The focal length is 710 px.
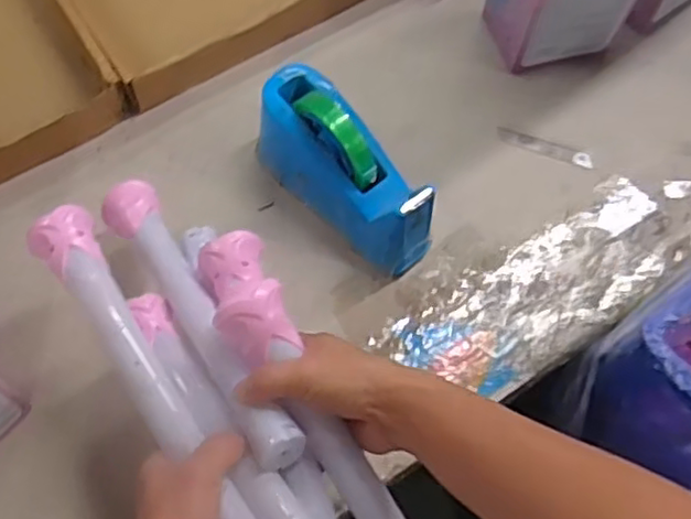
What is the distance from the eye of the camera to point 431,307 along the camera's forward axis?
68.1cm

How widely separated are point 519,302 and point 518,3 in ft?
1.010

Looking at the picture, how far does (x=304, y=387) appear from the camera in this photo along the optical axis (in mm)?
465

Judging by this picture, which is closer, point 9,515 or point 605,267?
point 9,515

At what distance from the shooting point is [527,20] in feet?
2.396

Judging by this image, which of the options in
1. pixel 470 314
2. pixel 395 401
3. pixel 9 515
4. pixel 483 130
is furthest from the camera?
pixel 483 130

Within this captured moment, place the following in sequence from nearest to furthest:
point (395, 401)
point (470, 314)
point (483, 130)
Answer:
point (395, 401), point (470, 314), point (483, 130)

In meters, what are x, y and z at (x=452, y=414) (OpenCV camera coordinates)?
(0.061, 0.089, 0.428)

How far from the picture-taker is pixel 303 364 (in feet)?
1.543

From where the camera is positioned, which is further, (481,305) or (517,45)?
(517,45)

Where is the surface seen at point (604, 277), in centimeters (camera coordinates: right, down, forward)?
(24.2, 1.5, 69.8)

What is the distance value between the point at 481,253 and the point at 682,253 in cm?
19.5

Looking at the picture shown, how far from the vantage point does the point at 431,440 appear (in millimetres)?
430

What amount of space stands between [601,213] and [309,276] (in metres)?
0.300

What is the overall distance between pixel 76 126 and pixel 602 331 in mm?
550

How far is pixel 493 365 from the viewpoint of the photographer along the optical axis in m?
0.661

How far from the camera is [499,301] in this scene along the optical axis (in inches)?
27.08

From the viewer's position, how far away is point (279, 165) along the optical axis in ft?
2.288

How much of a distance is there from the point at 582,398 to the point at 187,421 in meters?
0.381

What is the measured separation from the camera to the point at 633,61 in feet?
2.686

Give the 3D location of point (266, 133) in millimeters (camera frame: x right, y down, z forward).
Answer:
(-78, -124, 689)

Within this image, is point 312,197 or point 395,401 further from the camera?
point 312,197

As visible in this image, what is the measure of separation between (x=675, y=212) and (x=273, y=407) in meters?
0.480
